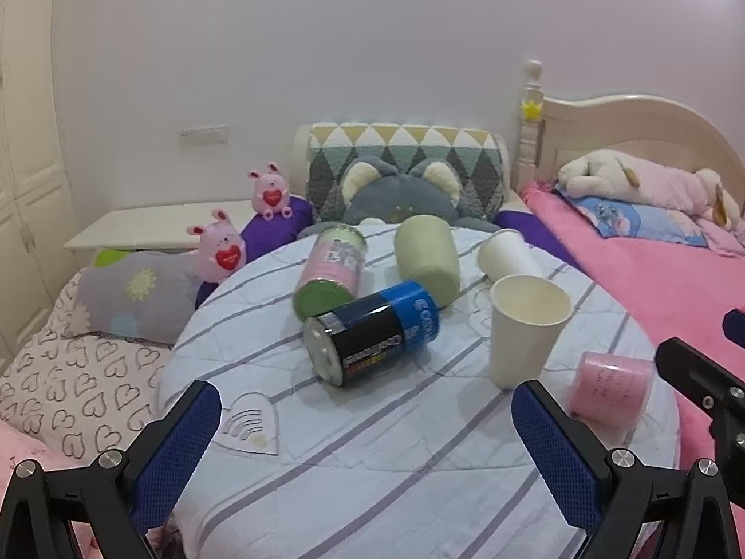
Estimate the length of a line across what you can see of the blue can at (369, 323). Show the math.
Physical span ~ 6.1 cm
Edge pixels: (359, 298), (385, 364)
Apparent span = sqrt((385 - 359)**2 + (364 - 298)**2) = 71 px
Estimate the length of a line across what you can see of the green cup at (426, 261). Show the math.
Physical span ~ 7.1 cm
Edge pixels: (397, 265), (458, 258)
Apparent span = sqrt((458 - 397)**2 + (265 - 258)**2) = 61 px
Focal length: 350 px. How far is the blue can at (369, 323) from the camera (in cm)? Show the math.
Distance from the camera = focal length * physical span / apparent span = 350 * 6.1 / 71 = 30.1 cm
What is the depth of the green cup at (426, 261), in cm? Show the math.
Distance from the camera = focal length * physical span / apparent span = 350 * 7.1 / 61 = 40.7 cm
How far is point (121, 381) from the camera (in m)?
0.791
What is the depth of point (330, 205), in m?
1.112
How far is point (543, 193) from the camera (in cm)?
121.5
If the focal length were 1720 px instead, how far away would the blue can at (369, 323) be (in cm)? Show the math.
Distance from the camera = focal length * physical span / apparent span = 1720 * 6.1 / 71 = 147.8 cm
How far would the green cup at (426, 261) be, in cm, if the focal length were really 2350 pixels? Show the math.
Distance from the camera = focal length * physical span / apparent span = 2350 * 7.1 / 61 = 273.5 cm
